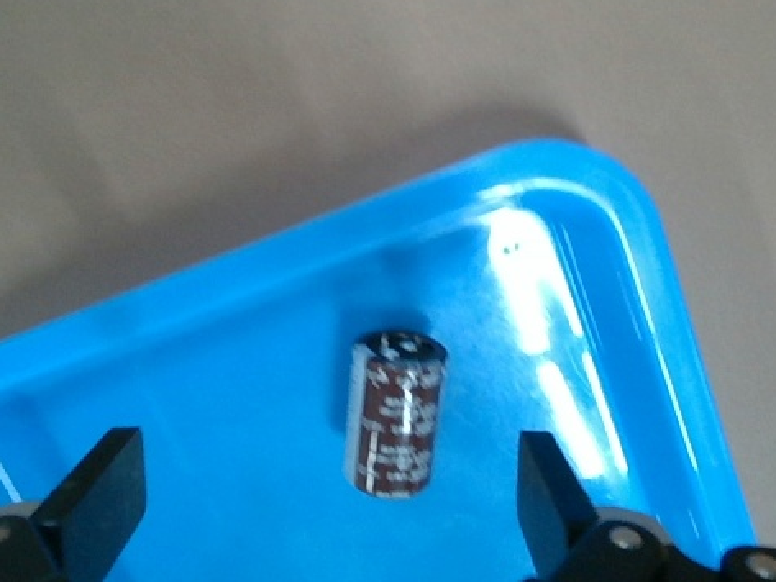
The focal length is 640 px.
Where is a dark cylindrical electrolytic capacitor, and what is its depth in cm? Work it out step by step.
Location: (397, 415)
Opposite edges: (387, 499), (402, 331)
Size in the image = sqrt((402 - 387)^2 + (499 - 331)^2) = 169 px
Physical size ≈ 5.3 cm
Depth = focal length * physical size / size in the image = 640 * 5.3 / 169 = 20.1 cm
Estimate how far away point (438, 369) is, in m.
0.196
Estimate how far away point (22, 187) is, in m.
0.210
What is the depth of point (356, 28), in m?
0.199
